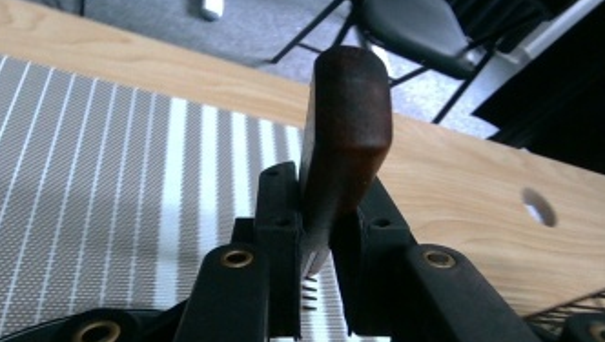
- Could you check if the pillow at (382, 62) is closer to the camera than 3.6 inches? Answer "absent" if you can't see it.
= absent
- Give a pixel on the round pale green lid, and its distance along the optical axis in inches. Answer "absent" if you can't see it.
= absent
